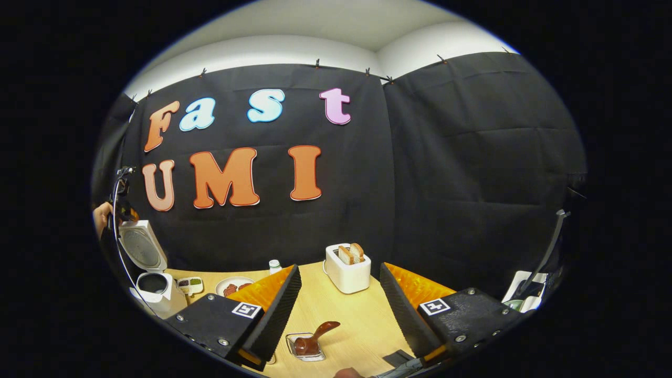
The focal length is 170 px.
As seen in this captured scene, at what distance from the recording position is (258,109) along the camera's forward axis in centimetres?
68.0

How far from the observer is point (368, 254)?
3.289 ft

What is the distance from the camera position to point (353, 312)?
0.417 meters

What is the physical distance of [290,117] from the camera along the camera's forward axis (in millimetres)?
754

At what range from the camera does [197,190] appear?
1.989 feet

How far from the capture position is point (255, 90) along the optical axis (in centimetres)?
65.5

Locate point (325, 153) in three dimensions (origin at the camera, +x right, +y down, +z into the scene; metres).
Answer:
(-0.062, -0.230, 0.847)

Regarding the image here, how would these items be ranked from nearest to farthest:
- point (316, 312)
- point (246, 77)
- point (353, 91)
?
point (316, 312) → point (246, 77) → point (353, 91)

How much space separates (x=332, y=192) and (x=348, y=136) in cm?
36.3

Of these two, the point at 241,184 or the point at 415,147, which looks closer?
the point at 241,184

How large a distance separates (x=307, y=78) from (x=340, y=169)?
0.660m

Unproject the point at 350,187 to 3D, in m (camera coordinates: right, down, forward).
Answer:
(0.073, -0.034, 0.919)

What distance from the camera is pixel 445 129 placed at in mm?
657

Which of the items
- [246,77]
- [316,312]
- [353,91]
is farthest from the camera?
[353,91]

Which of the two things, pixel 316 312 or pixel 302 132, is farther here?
pixel 302 132

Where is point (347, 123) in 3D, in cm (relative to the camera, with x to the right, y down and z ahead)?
(5.5, -44.5, 88.2)

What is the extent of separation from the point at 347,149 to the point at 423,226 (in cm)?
63.1

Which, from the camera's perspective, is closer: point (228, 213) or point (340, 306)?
point (340, 306)

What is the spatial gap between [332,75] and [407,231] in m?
1.177

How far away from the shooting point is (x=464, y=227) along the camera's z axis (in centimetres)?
59.6

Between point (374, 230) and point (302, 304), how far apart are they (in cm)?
66.4

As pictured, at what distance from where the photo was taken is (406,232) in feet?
2.957

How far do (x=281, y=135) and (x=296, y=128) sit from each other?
86 mm
